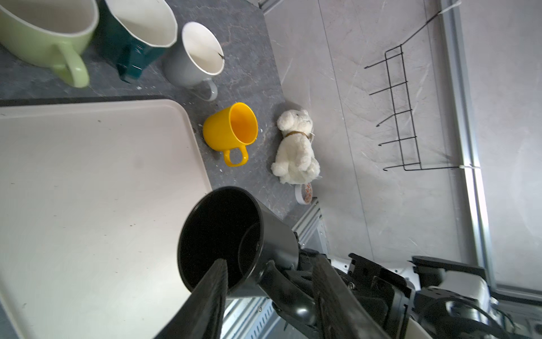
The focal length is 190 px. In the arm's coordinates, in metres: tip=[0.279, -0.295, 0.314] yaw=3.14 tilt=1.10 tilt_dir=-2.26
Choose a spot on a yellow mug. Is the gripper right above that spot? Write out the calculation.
Yellow mug: at (223, 131)
Spot straight below the gripper: (188, 254)
Error right in the picture ≈ 0.121 m
Error up in the picture ≈ 0.180 m
Picture right, in the arm's axes = (cos(yaw), sin(yaw)) = (cos(3.14), sin(3.14)) = (-1.000, 0.002)
Picture up, in the arm's axes = (-sin(yaw), cos(yaw)) = (-0.002, -1.000)
Move = error right * picture right + error up * picture up = 0.121 * (-1.000, 0.002) + 0.180 * (-0.002, -1.000) = (-0.121, -0.180) m
Target = tip + move = (0.279, -0.295) + (-0.121, -0.180) = (0.158, -0.475) m
Distance to move = sqrt((-0.121)^2 + (-0.180)^2) = 0.217 m
Lined up (within 0.02 m)? 0.217 >= 0.02, so no
